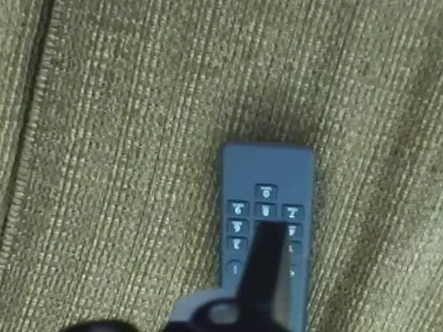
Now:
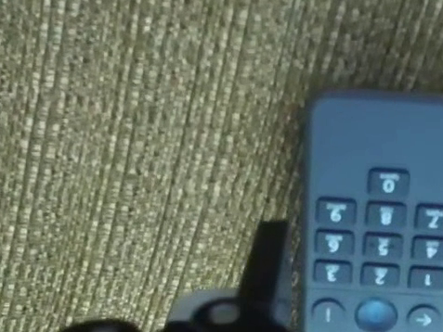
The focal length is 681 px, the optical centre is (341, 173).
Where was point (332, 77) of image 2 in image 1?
[238, 134]
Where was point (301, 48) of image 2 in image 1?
[221, 118]
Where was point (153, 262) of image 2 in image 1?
[135, 241]
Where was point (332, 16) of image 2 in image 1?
[237, 101]
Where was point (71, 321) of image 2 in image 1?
[83, 277]
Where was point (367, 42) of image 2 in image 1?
[257, 115]
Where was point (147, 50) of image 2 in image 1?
[136, 118]
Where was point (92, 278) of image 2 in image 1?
[99, 250]
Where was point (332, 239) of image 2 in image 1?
[236, 224]
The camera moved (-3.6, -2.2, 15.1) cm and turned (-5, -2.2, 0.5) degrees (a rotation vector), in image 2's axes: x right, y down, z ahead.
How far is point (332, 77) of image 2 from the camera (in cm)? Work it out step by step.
Same point in image 1: (238, 134)
Lens distortion: small
With the camera's turn undone = (238, 134) rotated by (5, 2.2, -0.5) degrees = (263, 75)
Disparity in x = 263 − 332 = -69 px
Pixels from centre = 263 − 341 = -78 px
Depth = (focal length × move right − pixels from centre × move ahead) ÷ disparity = (681 × (-3.6) − (-78) × 15.1) ÷ (-69) = (-2451.6 − (-1177.8)) ÷ (-69) = -1273.8 ÷ (-69) = 18.5 cm
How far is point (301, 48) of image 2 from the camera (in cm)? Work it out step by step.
Same point in image 1: (221, 118)
Lens distortion: small
With the camera's turn undone = (221, 118) rotated by (5, 2.2, -0.5) degrees = (246, 59)
Disparity in x = 246 − 301 = -55 px
Pixels from centre = 246 − 341 = -95 px
Depth = (focal length × move right − pixels from centre × move ahead) ÷ disparity = (681 × (-3.6) − (-95) × 15.1) ÷ (-55) = (-2451.6 − (-1434.5)) ÷ (-55) = -1017.1 ÷ (-55) = 18.5 cm
